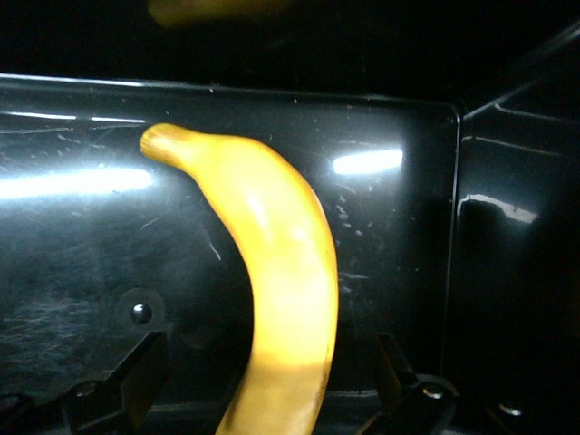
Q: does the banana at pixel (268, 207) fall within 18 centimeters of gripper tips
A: Yes.
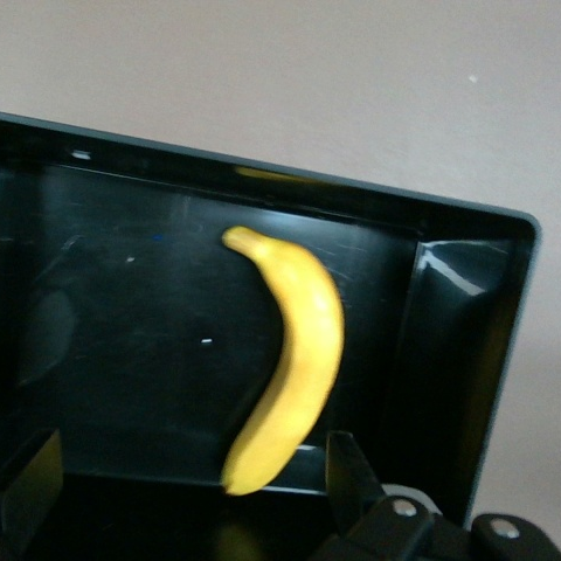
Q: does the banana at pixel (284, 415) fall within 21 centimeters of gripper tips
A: Yes.
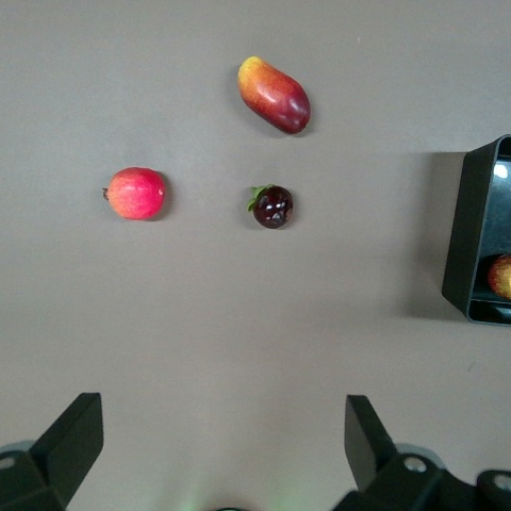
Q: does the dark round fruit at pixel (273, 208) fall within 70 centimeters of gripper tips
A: Yes.
